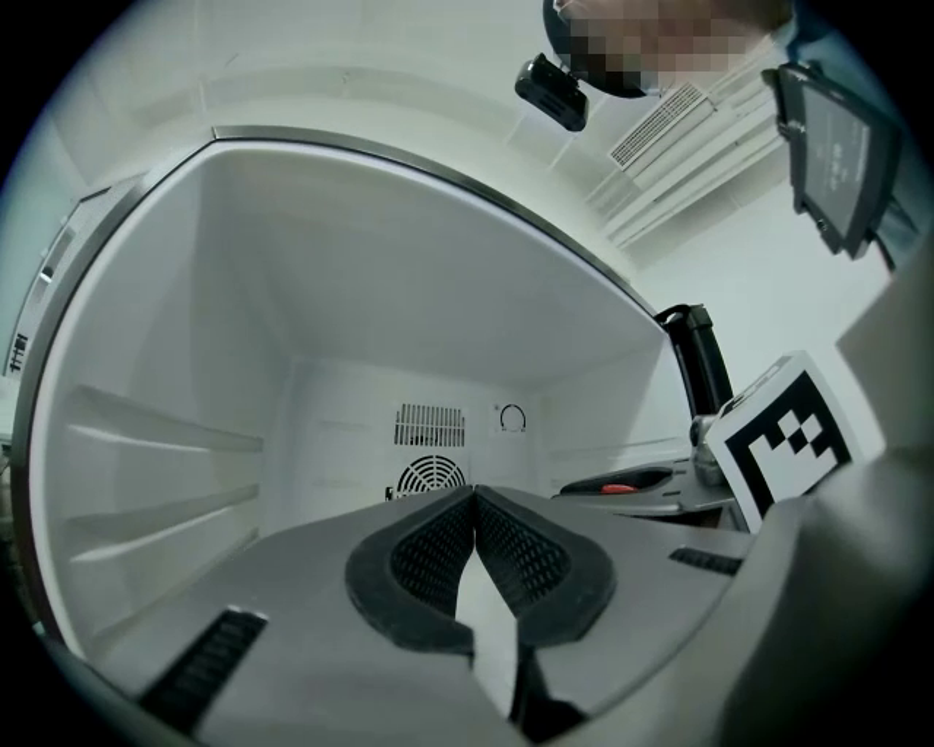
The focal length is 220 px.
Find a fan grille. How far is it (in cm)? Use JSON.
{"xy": [431, 474], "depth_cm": 23.6}
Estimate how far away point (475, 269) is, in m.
0.125
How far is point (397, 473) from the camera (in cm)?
22.2
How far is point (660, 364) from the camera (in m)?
0.191
